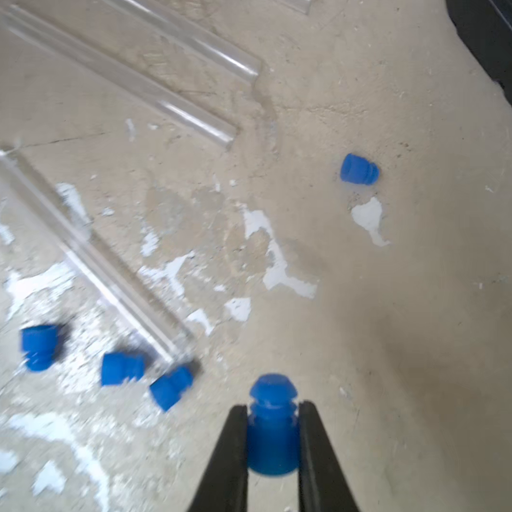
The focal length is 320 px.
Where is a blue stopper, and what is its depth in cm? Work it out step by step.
Pixel: (271, 420)
Edge pixels: (248, 424), (297, 424)
Apparent span = 297 − 248 = 49 px
Real span ≈ 1.3 cm
Depth = focal length × real span / apparent span = 320 × 1.3 / 49 = 8.5 cm
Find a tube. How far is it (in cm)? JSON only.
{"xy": [28, 26], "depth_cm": 19.1}
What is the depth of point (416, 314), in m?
0.20
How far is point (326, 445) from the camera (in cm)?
7.7
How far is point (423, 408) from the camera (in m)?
0.20
